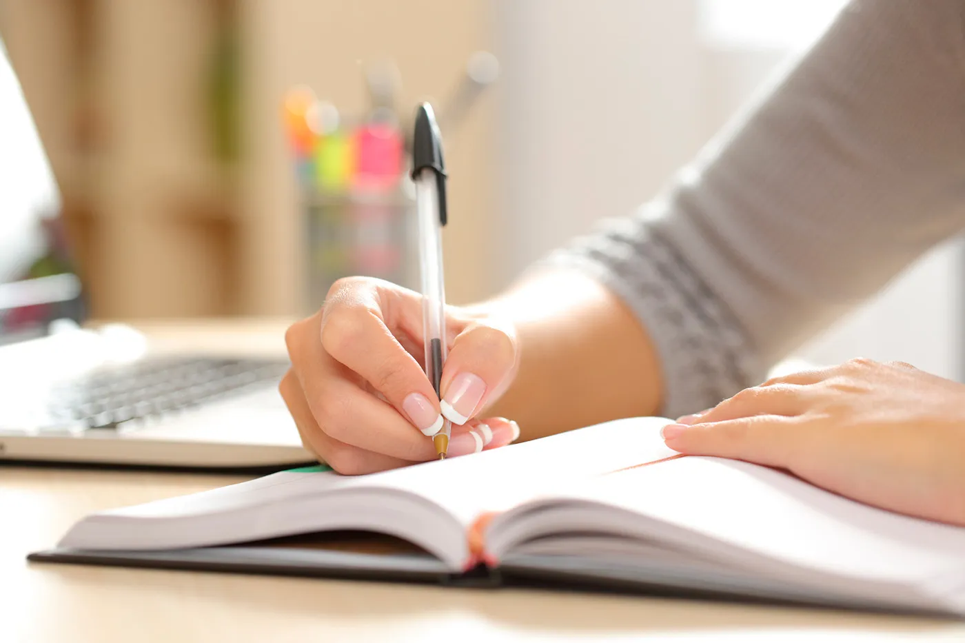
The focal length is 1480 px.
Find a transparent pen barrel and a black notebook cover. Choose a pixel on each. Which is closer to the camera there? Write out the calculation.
Transparent pen barrel: at (431, 275), depth ≈ 63.7 cm
Black notebook cover: at (433, 573), depth ≈ 50.0 cm
Compare the depths: 50.0 < 63.7
Closer: black notebook cover
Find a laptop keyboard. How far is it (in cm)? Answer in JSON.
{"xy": [157, 388], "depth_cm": 87.1}
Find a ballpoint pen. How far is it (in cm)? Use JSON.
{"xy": [432, 250], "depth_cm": 64.4}
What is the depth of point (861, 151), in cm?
83.1
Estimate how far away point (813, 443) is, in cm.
54.4
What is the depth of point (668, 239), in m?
0.89
